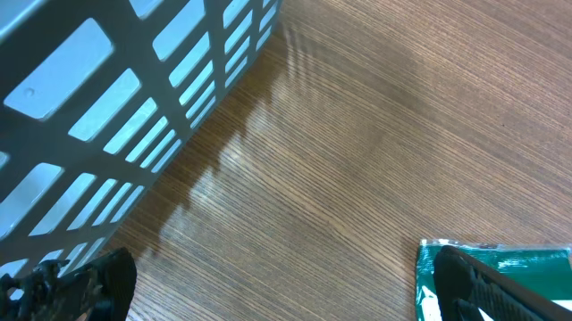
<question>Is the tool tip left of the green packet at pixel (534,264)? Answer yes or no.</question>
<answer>yes</answer>
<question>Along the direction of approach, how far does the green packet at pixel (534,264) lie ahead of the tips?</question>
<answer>about 10.4 centimeters</answer>
